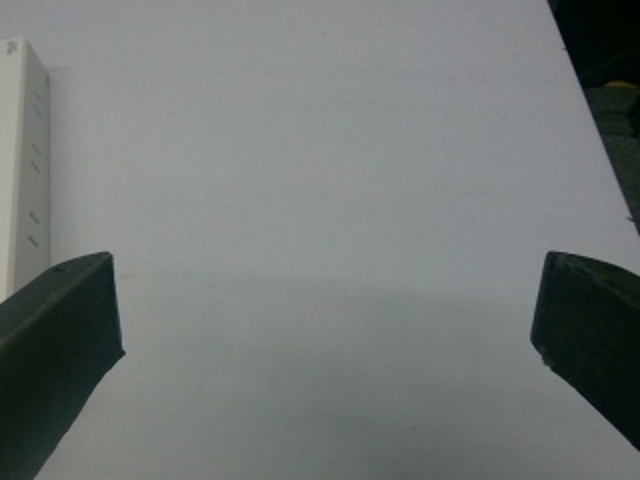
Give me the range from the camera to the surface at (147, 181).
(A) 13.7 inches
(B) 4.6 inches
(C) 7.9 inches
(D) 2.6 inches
(C)
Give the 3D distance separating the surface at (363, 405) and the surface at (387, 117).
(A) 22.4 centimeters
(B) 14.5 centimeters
(B)
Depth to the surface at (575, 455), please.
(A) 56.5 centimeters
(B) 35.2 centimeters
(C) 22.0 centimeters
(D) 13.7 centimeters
(D)
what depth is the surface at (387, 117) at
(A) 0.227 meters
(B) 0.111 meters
(A)
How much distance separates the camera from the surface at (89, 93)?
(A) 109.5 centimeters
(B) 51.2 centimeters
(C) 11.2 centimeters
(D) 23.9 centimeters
(D)
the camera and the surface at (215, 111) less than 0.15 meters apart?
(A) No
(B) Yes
(A)
